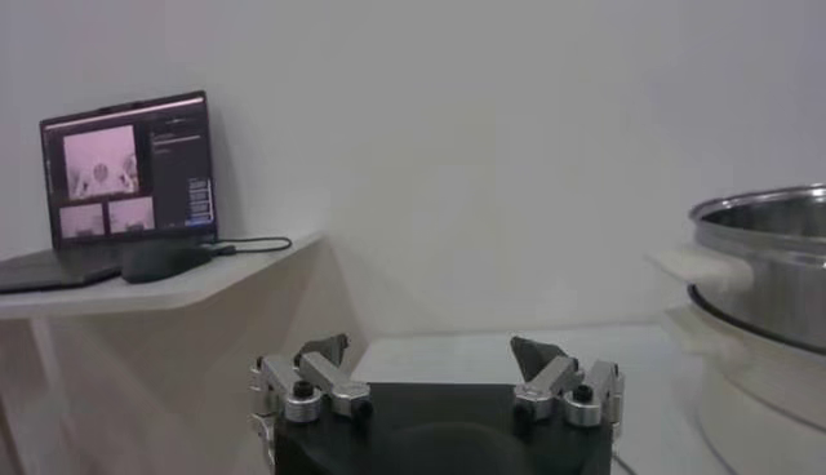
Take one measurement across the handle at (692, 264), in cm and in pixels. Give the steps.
Actual size ≈ 7.8 cm
Edges: (654, 253), (752, 282)
Size in the image = √((752 − 654)² + (282 − 253)²) = 102 px
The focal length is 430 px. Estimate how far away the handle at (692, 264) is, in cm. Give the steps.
Depth = focal length × actual size / size in the image = 430 × 7.8 / 102 = 32.9 cm
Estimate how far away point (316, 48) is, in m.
0.684
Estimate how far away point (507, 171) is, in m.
0.669
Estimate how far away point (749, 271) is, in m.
0.287
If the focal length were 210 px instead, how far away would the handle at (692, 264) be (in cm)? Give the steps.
Depth = focal length × actual size / size in the image = 210 × 7.8 / 102 = 16.1 cm
